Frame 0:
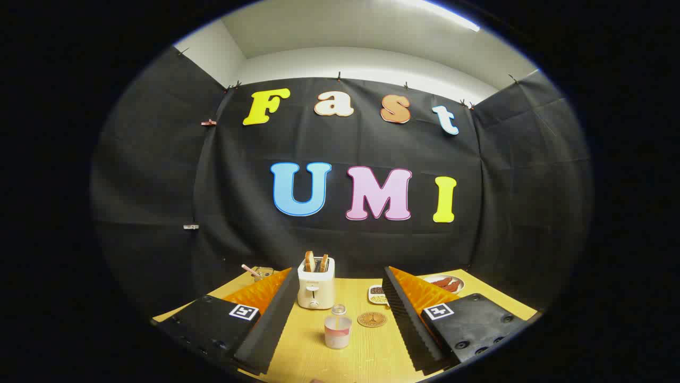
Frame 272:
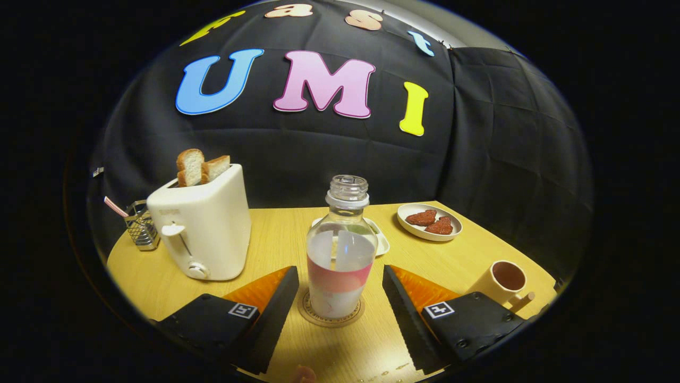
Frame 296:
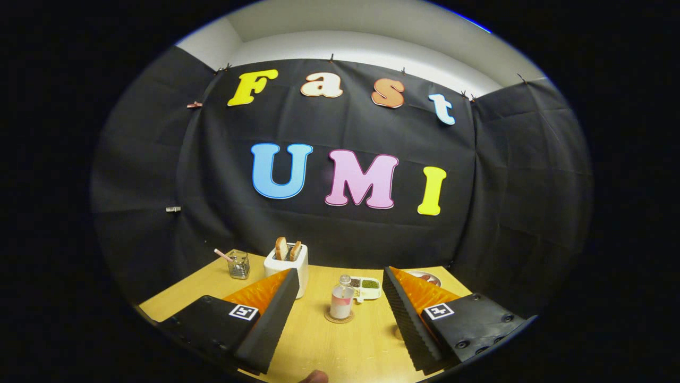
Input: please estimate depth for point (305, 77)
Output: 749 mm from the camera.
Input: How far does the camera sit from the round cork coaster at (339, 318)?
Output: I'd estimate 395 mm.
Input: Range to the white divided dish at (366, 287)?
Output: Estimated at 592 mm.
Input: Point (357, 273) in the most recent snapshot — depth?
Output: Roughly 723 mm from the viewpoint.
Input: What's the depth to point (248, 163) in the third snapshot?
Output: Somewhere near 760 mm.
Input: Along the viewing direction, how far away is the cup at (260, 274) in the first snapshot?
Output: 578 mm or so.
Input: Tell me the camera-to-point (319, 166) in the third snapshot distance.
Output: The camera is 805 mm from point (319, 166) in the third snapshot.
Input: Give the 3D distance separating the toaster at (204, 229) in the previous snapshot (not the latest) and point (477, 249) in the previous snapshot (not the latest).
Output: It comes to 557 mm.
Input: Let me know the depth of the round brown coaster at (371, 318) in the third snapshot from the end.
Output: Depth: 413 mm.
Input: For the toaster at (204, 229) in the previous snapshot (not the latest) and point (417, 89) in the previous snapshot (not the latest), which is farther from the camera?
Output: Point (417, 89) in the previous snapshot (not the latest) is the more distant one.
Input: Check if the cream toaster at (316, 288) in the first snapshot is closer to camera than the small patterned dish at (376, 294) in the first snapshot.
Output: Yes
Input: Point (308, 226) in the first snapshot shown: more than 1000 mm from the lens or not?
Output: No
